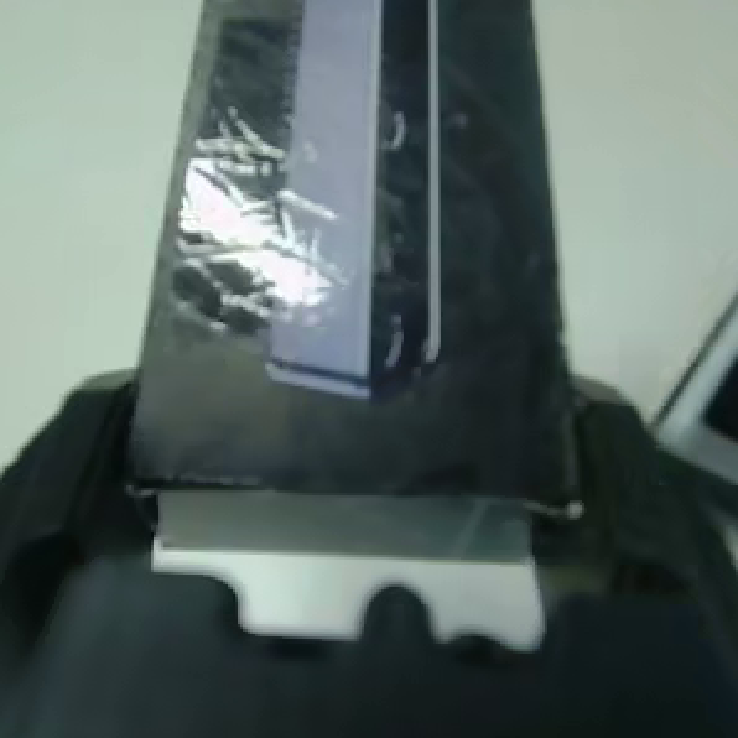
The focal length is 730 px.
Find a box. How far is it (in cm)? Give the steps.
Position in the image: (357, 328)
Opposite edges: (167, 219), (553, 236)
Span in the image = √((553 − 167)² + (236 − 219)²) = 386 px
Physical span ≈ 5.3 cm
Distance = focal length × physical span ÷ span in the image = 730 × 5.3 ÷ 386 = 10.0 cm
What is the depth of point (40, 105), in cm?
36.8
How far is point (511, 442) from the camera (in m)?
0.087
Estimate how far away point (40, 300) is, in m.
0.280
